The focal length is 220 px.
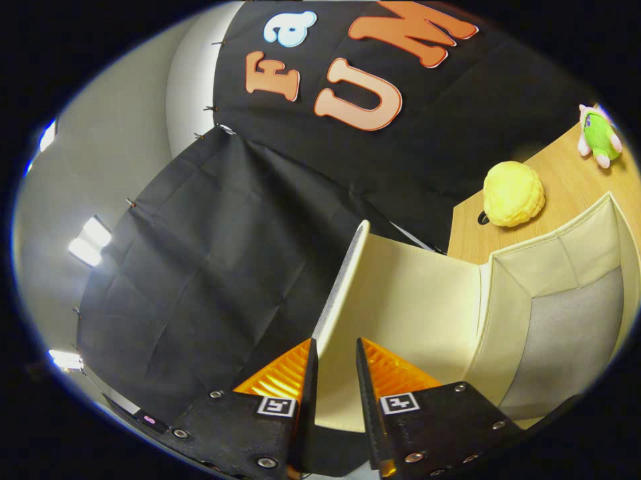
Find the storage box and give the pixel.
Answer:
(568, 267)

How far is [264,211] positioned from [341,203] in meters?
0.34

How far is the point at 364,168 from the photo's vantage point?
868mm

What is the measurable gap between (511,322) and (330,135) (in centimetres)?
92.5

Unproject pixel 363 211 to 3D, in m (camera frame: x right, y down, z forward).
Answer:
(0.189, -0.145, 0.947)

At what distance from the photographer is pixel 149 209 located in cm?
91.2

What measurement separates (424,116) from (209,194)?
1.02 meters

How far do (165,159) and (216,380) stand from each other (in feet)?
10.82

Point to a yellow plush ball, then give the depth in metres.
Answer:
[513,193], 0.290 metres

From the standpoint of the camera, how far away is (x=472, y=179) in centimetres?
60.2

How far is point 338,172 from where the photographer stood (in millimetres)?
974

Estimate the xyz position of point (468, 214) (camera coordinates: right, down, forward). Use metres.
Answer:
(0.460, -0.098, 0.571)

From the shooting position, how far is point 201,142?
44.51 inches

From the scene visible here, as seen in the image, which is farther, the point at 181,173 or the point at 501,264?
the point at 181,173

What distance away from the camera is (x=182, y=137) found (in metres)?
1.99

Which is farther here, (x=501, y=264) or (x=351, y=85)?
(x=351, y=85)

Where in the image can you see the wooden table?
[568, 180]

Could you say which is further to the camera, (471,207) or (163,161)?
(163,161)

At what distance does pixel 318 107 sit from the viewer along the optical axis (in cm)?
72.9

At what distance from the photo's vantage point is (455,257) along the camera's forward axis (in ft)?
1.78
